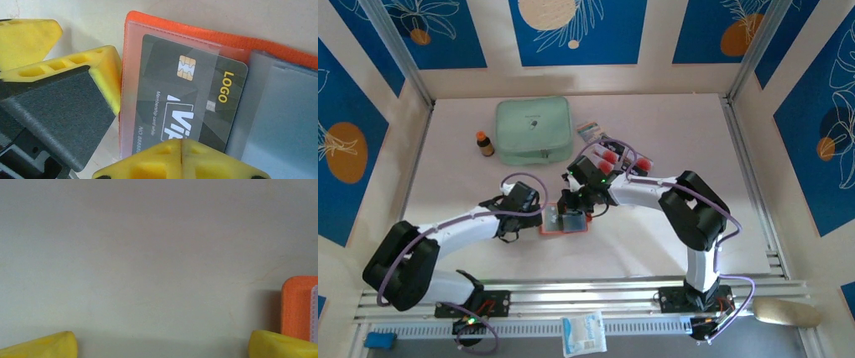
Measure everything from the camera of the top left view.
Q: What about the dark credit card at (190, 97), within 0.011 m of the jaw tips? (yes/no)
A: No
